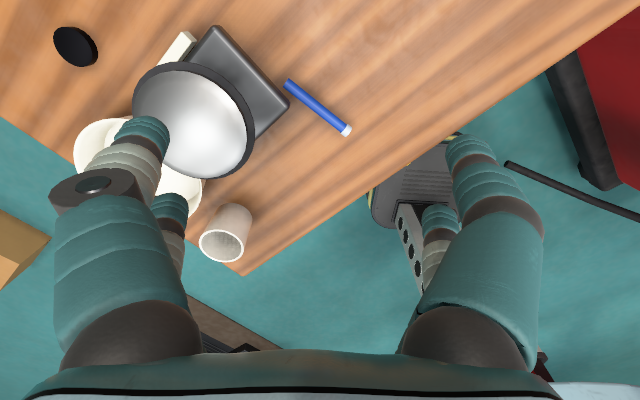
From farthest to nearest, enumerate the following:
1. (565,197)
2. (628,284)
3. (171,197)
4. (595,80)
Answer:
(628,284) → (565,197) → (595,80) → (171,197)

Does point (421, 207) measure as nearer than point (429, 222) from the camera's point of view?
No

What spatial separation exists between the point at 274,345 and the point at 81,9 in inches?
94.86

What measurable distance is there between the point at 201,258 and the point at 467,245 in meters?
1.903

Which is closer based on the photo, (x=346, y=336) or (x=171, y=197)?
(x=171, y=197)

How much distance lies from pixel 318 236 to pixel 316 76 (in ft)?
4.293

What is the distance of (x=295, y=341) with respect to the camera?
2.278 meters

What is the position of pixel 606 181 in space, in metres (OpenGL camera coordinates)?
(1.269, 0.082, -1.226)

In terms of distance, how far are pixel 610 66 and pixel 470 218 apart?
120.6 cm

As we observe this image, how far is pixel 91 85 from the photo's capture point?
0.412 m

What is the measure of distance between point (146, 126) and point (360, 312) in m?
2.168

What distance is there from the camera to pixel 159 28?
1.219 ft

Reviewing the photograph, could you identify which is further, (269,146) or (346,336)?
(346,336)

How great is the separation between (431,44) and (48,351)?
11.638 ft

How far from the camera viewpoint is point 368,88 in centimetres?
41.2

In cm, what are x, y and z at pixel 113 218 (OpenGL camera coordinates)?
(-4.4, -0.4, -5.8)

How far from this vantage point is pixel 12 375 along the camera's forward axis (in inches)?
103.66

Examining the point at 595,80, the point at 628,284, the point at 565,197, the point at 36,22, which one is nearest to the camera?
the point at 36,22

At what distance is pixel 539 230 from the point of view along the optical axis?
0.069 m

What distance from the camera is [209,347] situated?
7.498ft

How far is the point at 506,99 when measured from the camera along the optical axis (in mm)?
1209

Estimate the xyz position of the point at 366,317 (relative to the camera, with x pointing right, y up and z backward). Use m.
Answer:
(0.351, -0.888, -2.091)

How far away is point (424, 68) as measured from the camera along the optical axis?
397mm
